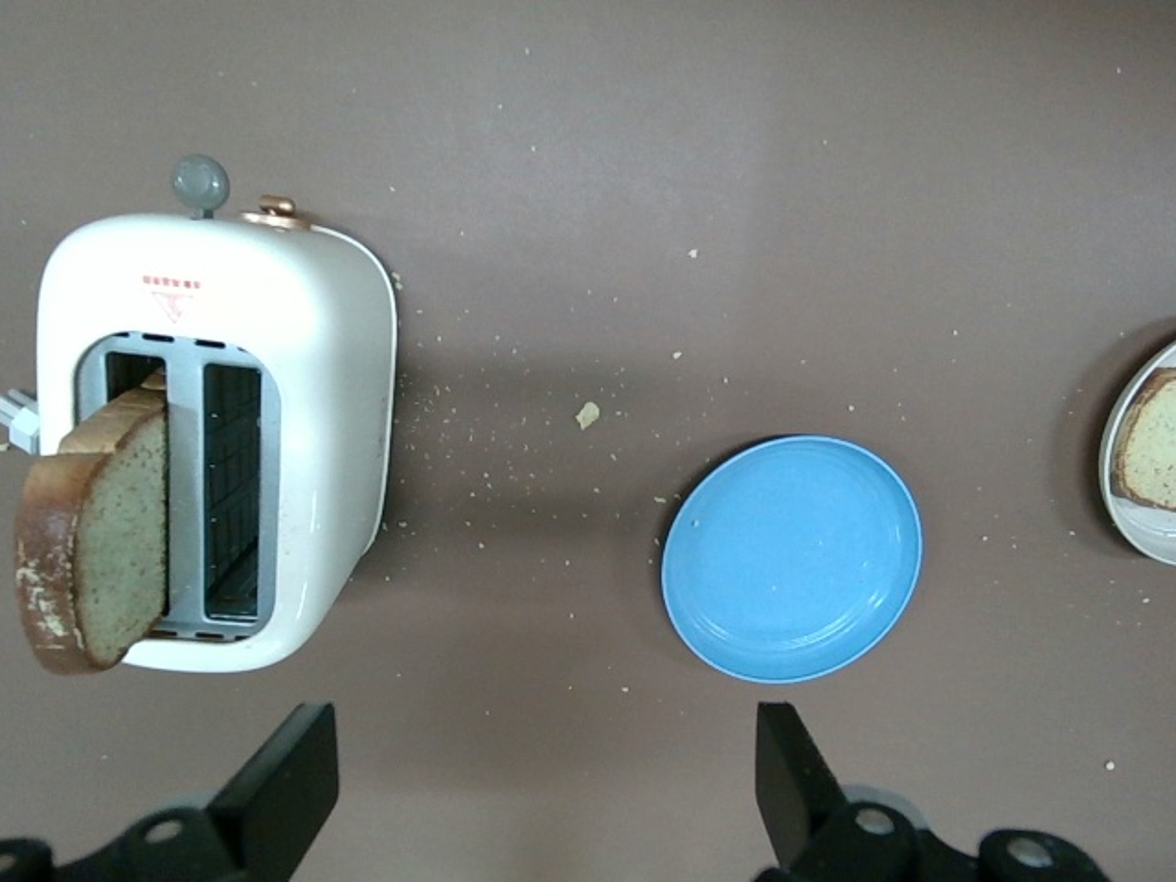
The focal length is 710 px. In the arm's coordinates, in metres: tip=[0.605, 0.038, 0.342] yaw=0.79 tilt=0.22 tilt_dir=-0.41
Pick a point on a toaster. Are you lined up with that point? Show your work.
Toaster: pixel (214, 441)
Going straight down, the gripper lands at: (537, 396)
Error right in the picture ≈ -0.157 m
Error up in the picture ≈ 0.016 m (as if seen from straight overhead; perspective puts the point's pixel below the landing spot)
Picture right, in the arm's axes = (cos(yaw), sin(yaw)) = (cos(0.79), sin(0.79)) = (0.704, 0.710)
Picture up, in the arm's axes = (-sin(yaw), cos(yaw)) = (-0.710, 0.704)
Move = error right × picture right + error up × picture up = -0.157 × (0.704, 0.710) + 0.016 × (-0.710, 0.704) = (-0.122, -0.100) m
Target = tip + move = (0.605, 0.038) + (-0.122, -0.100) = (0.483, -0.062) m
Length of the move = √((-0.122)² + (-0.100)²) = 0.158 m
Lined up (within 0.02 m)? 0.158 ≥ 0.02, so no
